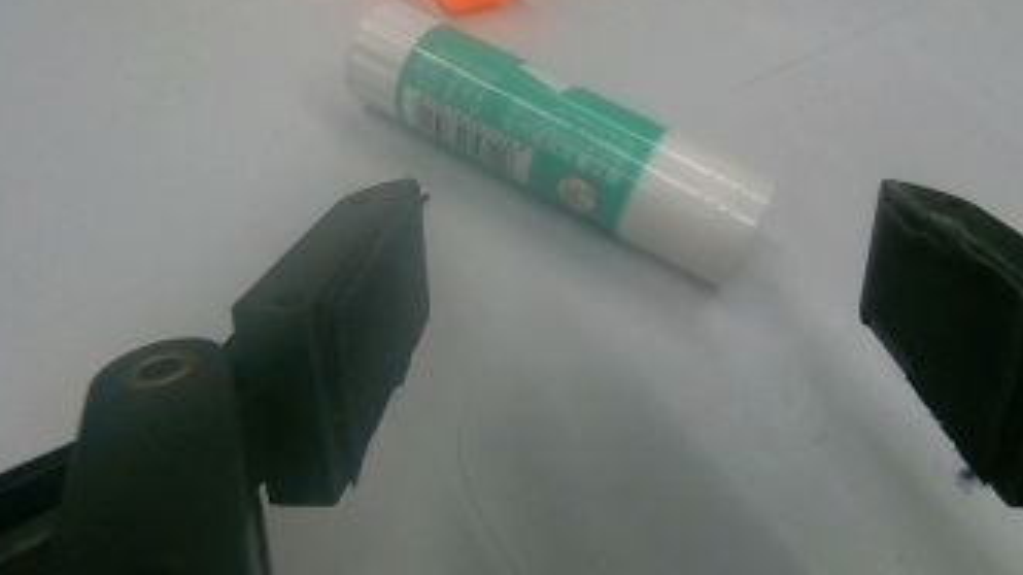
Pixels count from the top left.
Looking at the picture, what's the actual width of the glue stick (mm)?
Answer: Approximately 24 millimeters
What size is the glue stick along its longest edge (mm)?
Answer: Approximately 96 millimeters
Estimate how far from the lens the glue stick is. Answer in mm.
Answer: Approximately 138 millimeters
